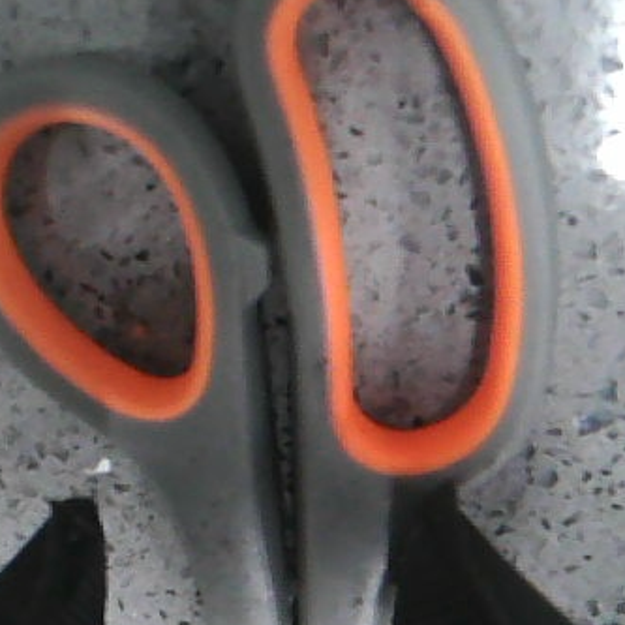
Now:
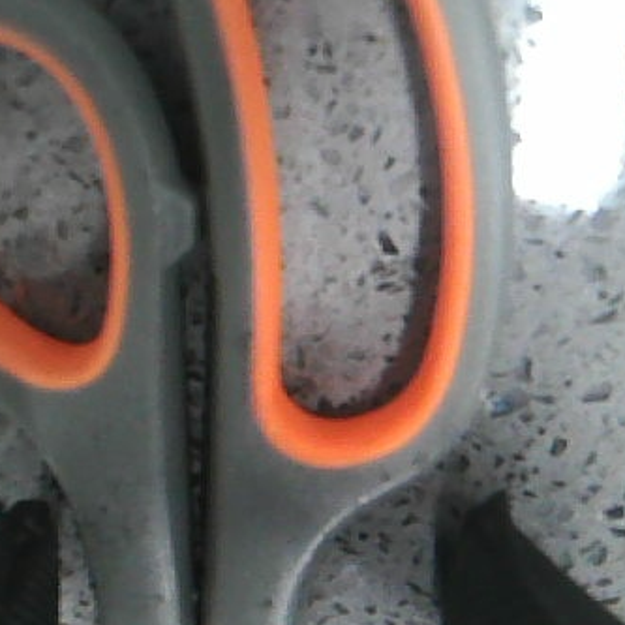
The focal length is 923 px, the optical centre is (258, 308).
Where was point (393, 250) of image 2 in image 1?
[480, 281]
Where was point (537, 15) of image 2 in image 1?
[616, 64]
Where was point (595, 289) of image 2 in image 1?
out of view
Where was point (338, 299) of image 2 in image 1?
[430, 327]
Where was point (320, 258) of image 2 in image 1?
[412, 289]
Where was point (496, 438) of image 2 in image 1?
[584, 454]
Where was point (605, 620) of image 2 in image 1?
on the gripper
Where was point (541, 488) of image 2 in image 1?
out of view
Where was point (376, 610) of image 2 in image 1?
hidden
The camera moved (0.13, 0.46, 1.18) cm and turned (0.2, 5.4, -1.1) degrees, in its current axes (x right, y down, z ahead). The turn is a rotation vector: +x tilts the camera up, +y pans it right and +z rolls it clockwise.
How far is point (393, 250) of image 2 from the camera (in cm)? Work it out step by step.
In image 1: (480, 281)
Lens distortion: small
With the camera's turn undone = (480, 281) rotated by (-0.2, -5.4, 1.1) degrees = (390, 288)
Parallax in y = 288 - 250 = 38 px
Pixels from centre = 288 - 308 = -20 px
Depth = (focal length * move down - pixels from centre * move ahead) / parallax = (923 * 0.46 - (-20) * 1.18) / 38 = (424.58 - (-23.6)) / 38 = 448.18 / 38 = 11.8 cm
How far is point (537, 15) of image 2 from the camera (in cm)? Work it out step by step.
In image 1: (616, 64)
Lens distortion: small
With the camera's turn undone = (616, 64) rotated by (-0.2, -5.4, 1.1) degrees = (523, 81)
Parallax in y = 81 - 15 = 66 px
Pixels from centre = 81 - 308 = -227 px
Depth = (focal length * move down - pixels from centre * move ahead) / parallax = (923 * 0.46 - (-227) * 1.18) / 66 = (424.58 - (-267.86)) / 66 = 692.44 / 66 = 10.5 cm
